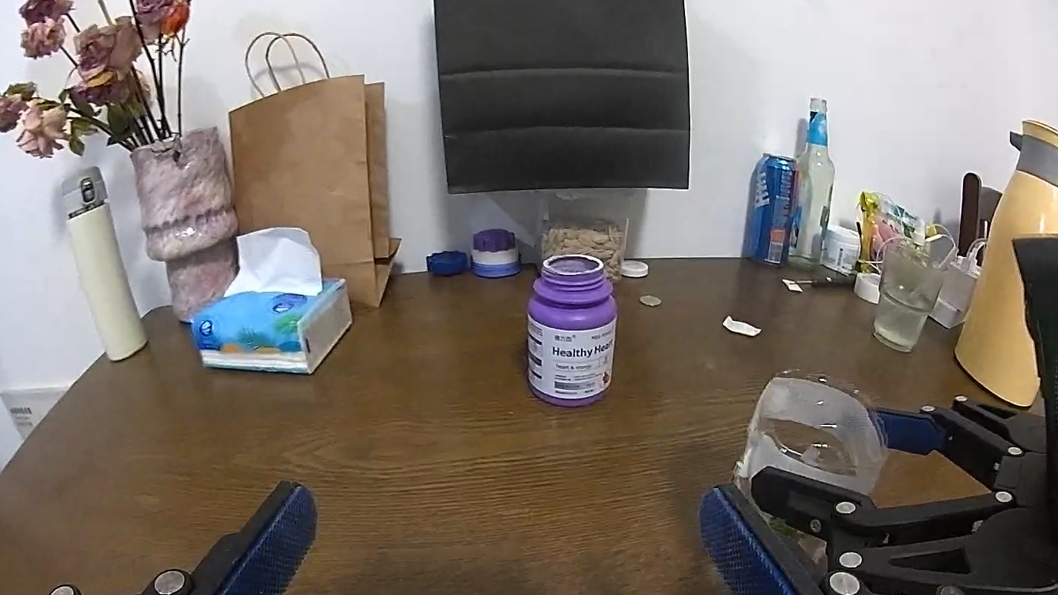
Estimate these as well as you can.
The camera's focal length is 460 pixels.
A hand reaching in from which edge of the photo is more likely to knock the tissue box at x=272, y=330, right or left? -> left
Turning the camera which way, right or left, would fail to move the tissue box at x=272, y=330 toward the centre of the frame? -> right
